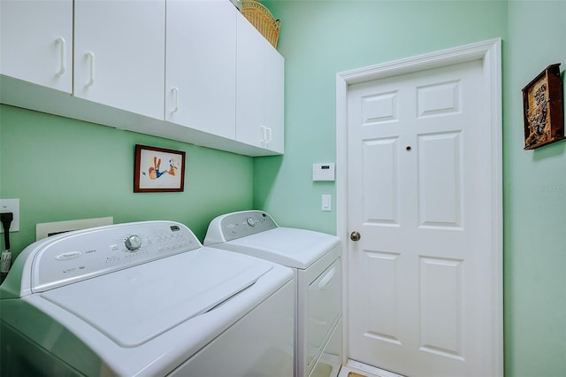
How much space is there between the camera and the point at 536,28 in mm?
1096

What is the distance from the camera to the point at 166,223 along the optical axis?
118 centimetres

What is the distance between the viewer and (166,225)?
117 cm

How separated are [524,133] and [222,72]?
1.61m

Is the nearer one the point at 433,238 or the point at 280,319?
the point at 280,319

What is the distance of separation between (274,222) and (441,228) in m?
1.20

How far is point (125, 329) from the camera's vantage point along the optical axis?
1.77 feet

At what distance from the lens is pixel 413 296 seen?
5.40 ft

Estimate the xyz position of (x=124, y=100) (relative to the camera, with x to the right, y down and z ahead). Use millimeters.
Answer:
(-588, -326, 872)

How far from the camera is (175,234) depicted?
1183 millimetres

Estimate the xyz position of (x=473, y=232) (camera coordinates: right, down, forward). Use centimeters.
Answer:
(122, 28, 151)

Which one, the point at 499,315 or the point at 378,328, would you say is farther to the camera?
the point at 378,328

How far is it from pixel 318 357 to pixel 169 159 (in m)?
1.39

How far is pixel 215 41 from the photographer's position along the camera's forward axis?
126cm

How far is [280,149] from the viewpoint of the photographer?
6.34ft

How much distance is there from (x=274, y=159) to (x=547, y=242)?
1.67 metres

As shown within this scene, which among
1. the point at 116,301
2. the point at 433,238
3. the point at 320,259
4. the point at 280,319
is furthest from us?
the point at 433,238

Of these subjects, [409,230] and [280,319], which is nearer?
[280,319]

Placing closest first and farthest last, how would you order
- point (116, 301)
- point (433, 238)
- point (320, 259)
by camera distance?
point (116, 301)
point (320, 259)
point (433, 238)

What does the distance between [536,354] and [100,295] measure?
1.81 m

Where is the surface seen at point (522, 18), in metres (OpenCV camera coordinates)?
(1.24, -0.88, 1.22)

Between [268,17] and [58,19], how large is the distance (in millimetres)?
1488

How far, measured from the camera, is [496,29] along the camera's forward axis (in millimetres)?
1409
